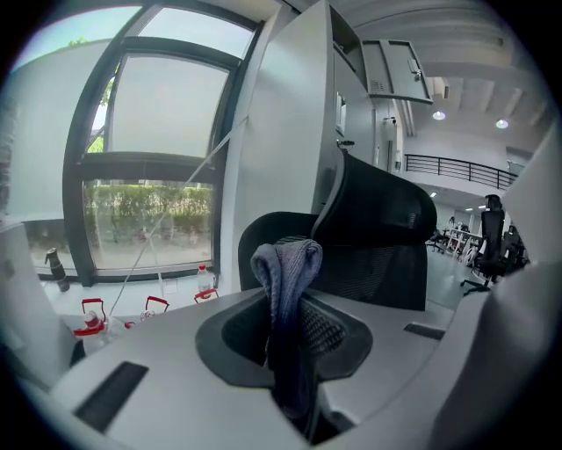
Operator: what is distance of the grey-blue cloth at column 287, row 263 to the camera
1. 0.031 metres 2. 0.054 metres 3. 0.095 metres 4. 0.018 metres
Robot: 3. 0.095 metres
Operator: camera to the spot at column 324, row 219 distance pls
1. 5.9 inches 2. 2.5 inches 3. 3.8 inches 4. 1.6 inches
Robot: 1. 5.9 inches
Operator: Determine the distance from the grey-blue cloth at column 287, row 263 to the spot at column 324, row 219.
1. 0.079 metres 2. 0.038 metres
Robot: 1. 0.079 metres
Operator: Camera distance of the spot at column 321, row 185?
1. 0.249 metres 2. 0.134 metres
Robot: 1. 0.249 metres
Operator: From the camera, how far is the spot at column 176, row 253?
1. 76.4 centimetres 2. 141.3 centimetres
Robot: 1. 76.4 centimetres
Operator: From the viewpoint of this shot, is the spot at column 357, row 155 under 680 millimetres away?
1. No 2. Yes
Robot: 2. Yes
